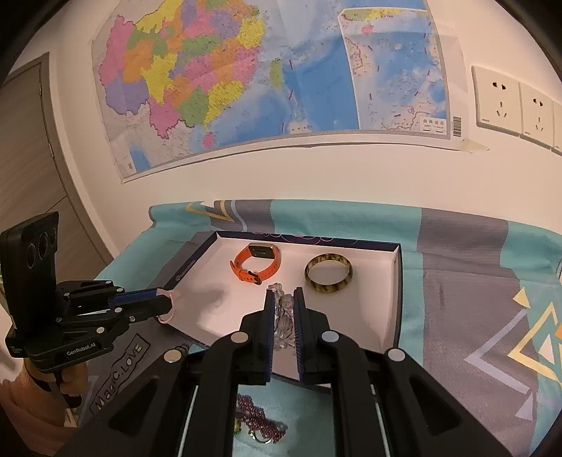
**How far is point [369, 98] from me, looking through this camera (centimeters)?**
about 22.4 centimeters

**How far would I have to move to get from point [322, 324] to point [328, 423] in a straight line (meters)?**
about 0.128 meters

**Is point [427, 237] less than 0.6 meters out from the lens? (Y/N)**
Y

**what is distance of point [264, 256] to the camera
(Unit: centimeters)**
about 32.1 centimeters

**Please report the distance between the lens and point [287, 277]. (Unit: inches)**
about 11.2 inches

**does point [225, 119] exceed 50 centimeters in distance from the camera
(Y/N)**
N

